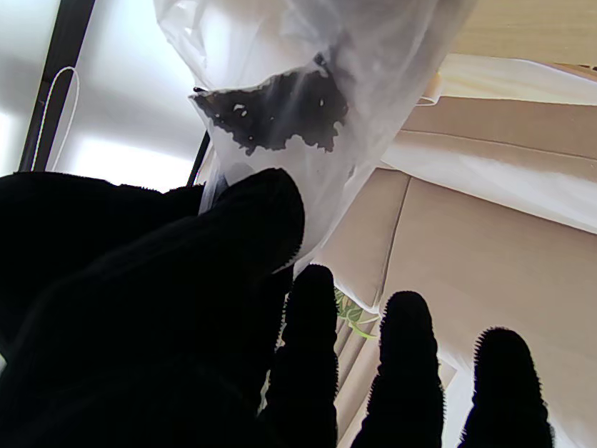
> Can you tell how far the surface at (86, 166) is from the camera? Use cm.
92.4 centimetres
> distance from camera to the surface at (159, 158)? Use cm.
103.9 centimetres
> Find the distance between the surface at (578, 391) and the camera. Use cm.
44.3 centimetres
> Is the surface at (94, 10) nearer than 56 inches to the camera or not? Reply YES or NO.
YES
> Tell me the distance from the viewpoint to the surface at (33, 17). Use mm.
701 millimetres
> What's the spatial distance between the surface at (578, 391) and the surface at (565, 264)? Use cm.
14.0 centimetres
